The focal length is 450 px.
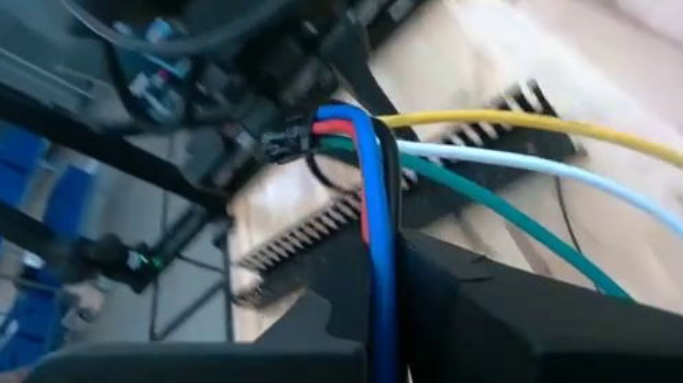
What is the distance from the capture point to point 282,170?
2.161 ft

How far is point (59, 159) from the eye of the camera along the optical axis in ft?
13.598

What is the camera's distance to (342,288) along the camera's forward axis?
0.074m

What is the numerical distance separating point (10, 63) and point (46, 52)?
368 millimetres

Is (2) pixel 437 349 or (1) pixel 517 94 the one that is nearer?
(2) pixel 437 349

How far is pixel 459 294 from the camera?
2.40 inches

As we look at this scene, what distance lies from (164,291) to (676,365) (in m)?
2.952

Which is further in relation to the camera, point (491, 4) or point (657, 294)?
point (491, 4)

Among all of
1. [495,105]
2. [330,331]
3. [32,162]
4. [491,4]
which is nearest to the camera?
[330,331]

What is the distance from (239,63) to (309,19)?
0.158ft

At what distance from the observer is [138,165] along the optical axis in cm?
63.6

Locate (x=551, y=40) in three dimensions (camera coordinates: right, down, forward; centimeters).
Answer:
(19.3, -13.9, 40.5)

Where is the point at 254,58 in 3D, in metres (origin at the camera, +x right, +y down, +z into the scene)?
(-0.051, -0.078, 0.257)

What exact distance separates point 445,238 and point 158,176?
45.3 centimetres

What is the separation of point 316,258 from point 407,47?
0.288m

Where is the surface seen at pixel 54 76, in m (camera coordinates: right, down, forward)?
(-3.259, -1.309, 4.867)

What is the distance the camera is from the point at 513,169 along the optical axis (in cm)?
36.4

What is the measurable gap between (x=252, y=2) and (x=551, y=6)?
329 mm

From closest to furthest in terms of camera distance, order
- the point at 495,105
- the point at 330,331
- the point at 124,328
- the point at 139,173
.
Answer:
the point at 330,331, the point at 495,105, the point at 139,173, the point at 124,328

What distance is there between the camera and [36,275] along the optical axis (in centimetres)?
319.5

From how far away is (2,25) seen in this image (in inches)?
176.56

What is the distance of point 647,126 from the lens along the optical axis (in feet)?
1.038

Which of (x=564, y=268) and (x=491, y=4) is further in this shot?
(x=491, y=4)
